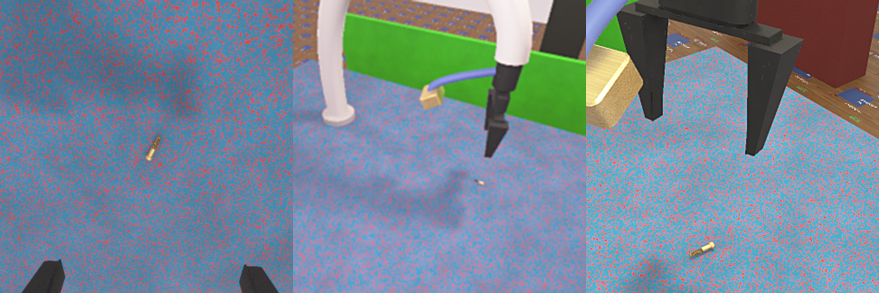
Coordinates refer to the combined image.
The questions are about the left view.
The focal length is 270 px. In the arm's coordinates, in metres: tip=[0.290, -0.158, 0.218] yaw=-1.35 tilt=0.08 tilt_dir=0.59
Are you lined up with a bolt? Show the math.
Bolt: at (152, 148)
Going straight down, the gripper lands at: (157, 148)
Error right in the image ≈ -0.004 m
Error up in the image ≈ 0.002 m
Image right, in the arm's axes = (cos(yaw), sin(yaw)) = (cos(-1.35), sin(-1.35)) = (0.219, -0.976)
Image up, in the arm's axes = (-sin(yaw), cos(yaw)) = (0.976, 0.219)
Move = error right × image right + error up × image up = -0.004 × (0.219, -0.976) + 0.002 × (0.976, 0.219) = (0.001, 0.004) m
Target = tip + move = (0.290, -0.158) + (0.001, 0.004) = (0.291, -0.154) m
Distance to move = √(0.001² + 0.004²) = 0.004 m
Lined up (within 0.02 m)? 0.004 < 0.02, so yes
